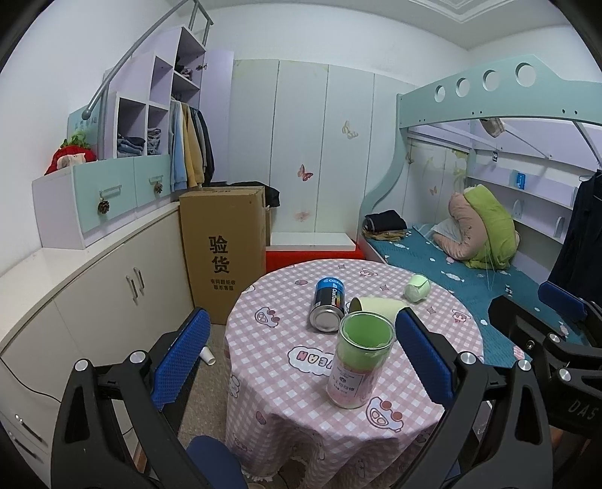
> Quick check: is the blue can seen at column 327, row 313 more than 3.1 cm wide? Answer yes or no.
Yes.
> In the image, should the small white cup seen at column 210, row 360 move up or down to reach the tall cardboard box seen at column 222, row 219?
Up.
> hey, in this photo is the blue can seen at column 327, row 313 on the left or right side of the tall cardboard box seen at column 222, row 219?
Right.
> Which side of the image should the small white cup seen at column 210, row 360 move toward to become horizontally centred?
Right.
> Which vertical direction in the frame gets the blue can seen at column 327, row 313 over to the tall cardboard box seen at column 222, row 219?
Up.
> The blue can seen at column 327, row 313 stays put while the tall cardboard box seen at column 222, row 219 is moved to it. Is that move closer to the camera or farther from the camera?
Closer.
